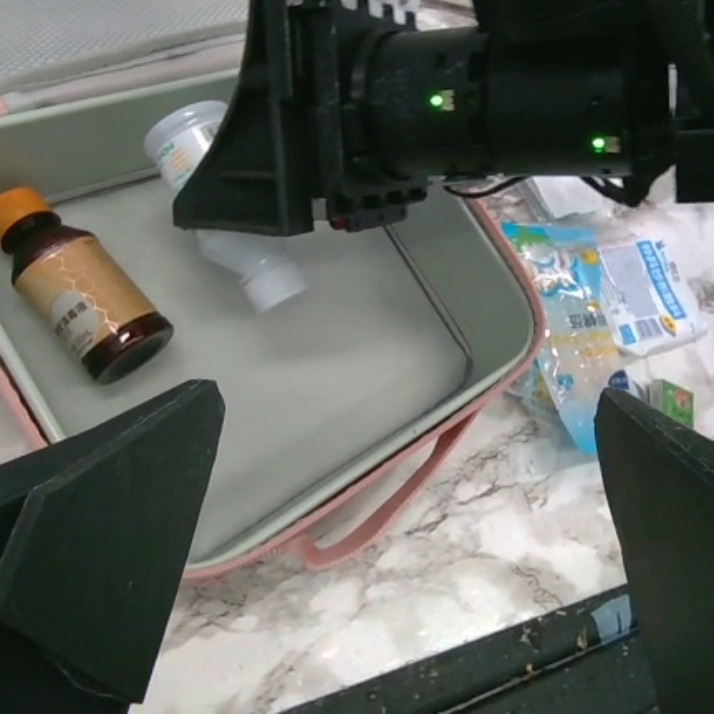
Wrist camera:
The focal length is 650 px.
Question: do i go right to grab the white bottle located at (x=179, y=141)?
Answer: no

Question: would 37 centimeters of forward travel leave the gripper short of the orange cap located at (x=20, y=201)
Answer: no

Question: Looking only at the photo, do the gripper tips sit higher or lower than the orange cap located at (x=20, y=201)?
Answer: lower

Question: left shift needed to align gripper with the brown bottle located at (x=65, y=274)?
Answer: yes

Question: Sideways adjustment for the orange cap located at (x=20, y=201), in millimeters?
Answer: 189 millimeters left

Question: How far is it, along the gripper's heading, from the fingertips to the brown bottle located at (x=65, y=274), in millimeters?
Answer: 127 millimeters

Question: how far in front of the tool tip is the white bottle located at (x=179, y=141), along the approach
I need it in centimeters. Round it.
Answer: 18 centimeters

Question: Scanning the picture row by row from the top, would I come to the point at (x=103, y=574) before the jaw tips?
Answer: no

